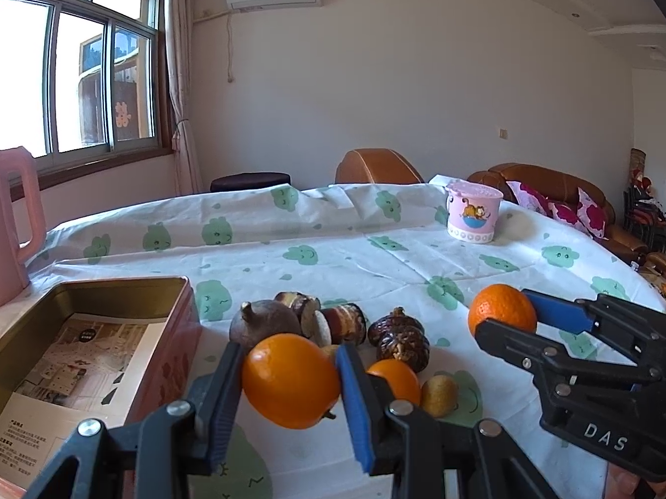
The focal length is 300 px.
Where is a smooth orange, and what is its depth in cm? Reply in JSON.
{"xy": [291, 381], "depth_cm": 10.0}
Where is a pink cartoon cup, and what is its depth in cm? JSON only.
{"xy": [472, 220], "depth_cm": 41.1}
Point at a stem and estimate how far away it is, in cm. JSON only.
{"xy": [248, 312], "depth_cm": 18.5}
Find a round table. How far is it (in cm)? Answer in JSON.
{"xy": [299, 252], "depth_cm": 39.9}
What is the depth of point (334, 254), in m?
0.390
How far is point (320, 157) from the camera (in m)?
2.405
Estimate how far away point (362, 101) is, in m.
2.172
